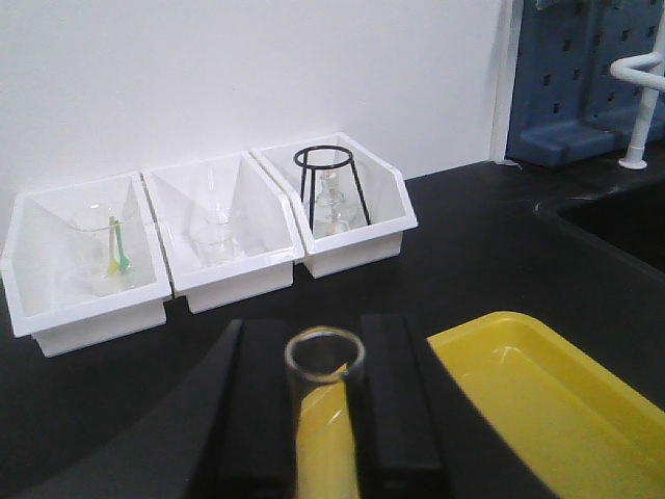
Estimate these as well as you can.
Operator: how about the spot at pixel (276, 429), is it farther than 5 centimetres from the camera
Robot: Yep.
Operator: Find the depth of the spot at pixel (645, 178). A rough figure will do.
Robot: 87 centimetres.
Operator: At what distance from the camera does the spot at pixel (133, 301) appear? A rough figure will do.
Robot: 55 centimetres.
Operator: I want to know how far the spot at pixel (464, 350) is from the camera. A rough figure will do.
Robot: 51 centimetres.
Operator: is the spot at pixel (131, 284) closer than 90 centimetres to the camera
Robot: Yep.
